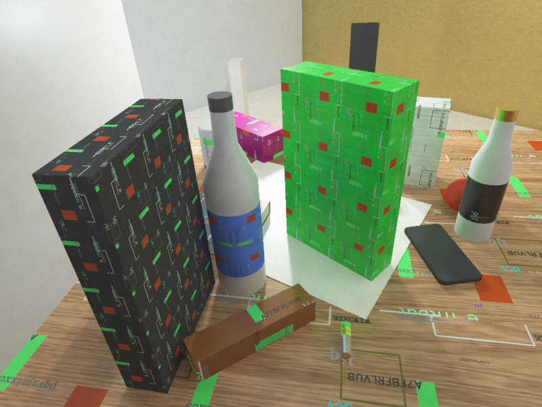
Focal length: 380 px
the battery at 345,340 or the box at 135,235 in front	The box
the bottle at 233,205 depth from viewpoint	49.9 cm
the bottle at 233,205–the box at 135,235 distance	15.5 cm
